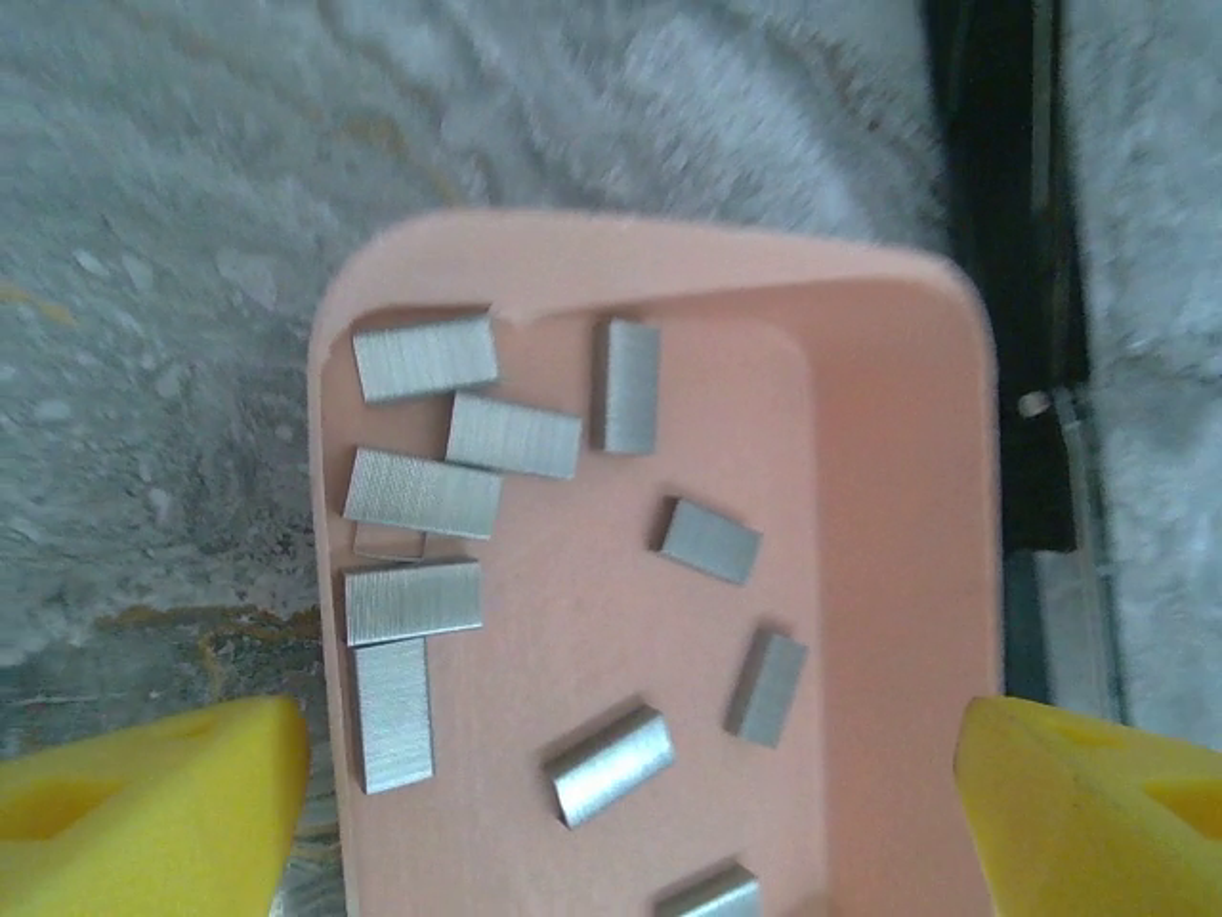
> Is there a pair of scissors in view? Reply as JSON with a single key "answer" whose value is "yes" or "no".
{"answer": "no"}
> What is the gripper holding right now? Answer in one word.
Nothing
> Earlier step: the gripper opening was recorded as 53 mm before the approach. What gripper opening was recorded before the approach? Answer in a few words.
53 mm
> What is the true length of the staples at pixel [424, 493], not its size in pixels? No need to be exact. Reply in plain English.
I'd say 0.03 m.
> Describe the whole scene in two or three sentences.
A pink, round-cornered container sits on a grey, marbled surface, with several small silver strips of staples scattered inside it. Two yellow gripper fingers reach in from the lower left and lower right. A dark object runs along the right side of the view.
